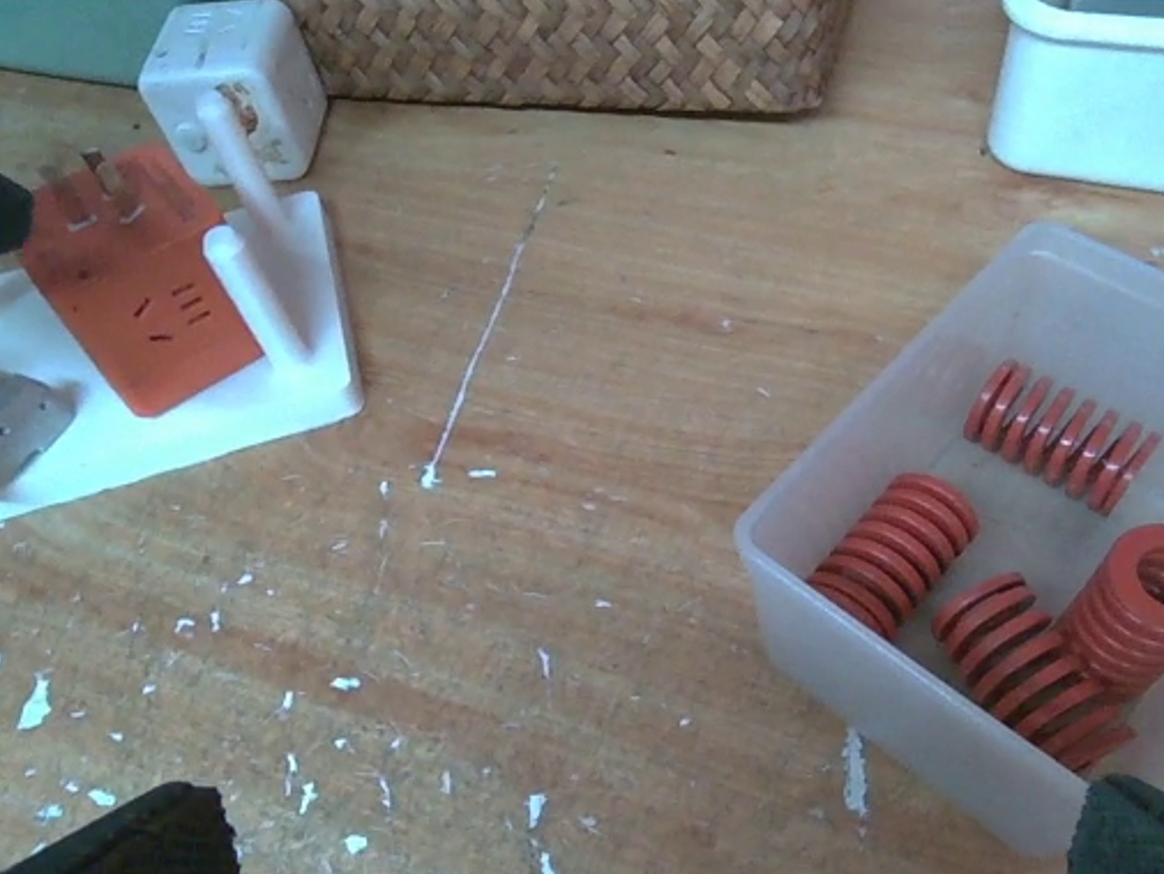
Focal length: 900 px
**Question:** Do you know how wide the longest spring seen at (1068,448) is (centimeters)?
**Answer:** 2.6 centimeters

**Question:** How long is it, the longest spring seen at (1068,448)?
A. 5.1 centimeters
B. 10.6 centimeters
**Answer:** A. 5.1 centimeters

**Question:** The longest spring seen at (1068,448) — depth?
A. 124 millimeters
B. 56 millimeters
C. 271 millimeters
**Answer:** C. 271 millimeters

